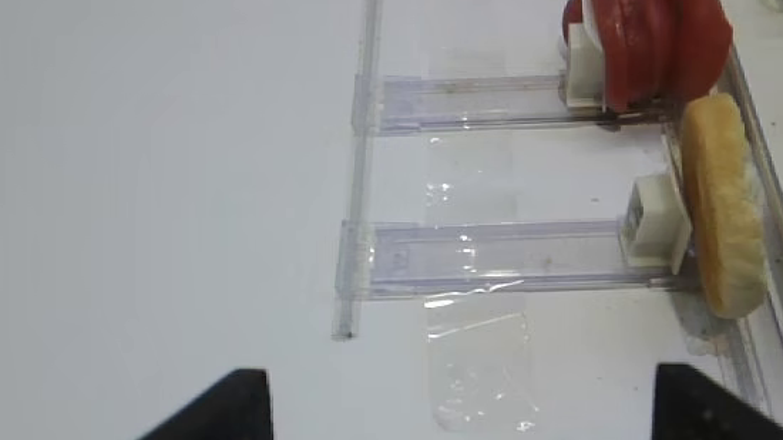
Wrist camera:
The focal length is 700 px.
Query: Which way should I jog the tool to line it up with the tomato slices at x=649, y=30, left or right?
Result: Right
Query: wrist cam: the tomato slices at x=649, y=30 above or below the jaws' center line, how far
A rough figure will do.
Result: 5 centimetres up
